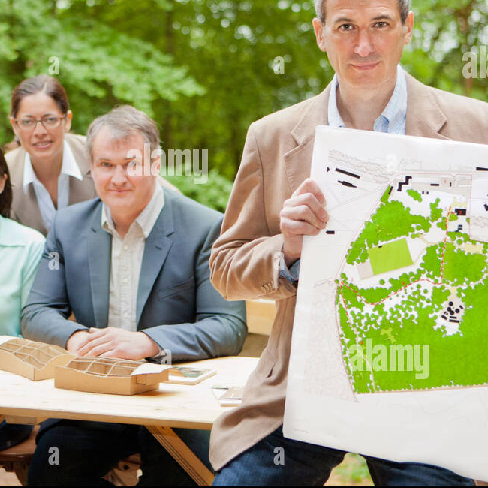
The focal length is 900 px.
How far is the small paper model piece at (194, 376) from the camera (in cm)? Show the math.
Endpoints: (168, 370), (215, 374)
True size ≈ 17.4 cm
Size in the image = sqrt((215 - 168)^2 + (374 - 370)^2) = 47 px
Distance = focal length * true size / size in the image = 900 * 17.4 / 47 = 333.2 cm
